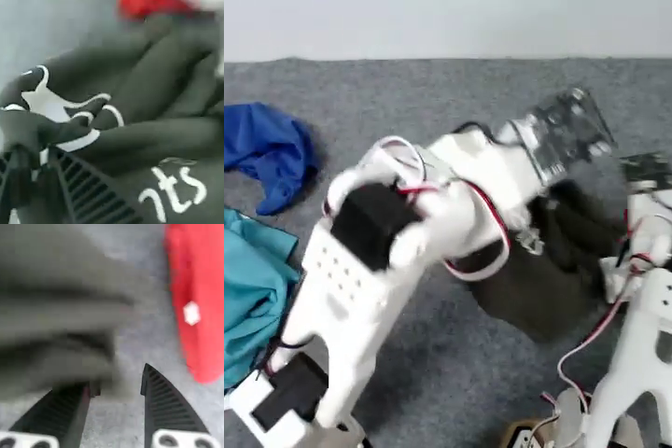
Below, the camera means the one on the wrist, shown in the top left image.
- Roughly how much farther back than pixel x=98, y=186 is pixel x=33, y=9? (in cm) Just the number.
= 32.0
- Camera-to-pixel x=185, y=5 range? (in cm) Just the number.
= 37.1
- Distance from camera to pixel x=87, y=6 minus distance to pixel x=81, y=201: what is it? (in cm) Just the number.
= 31.3
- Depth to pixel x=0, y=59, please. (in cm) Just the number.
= 42.2
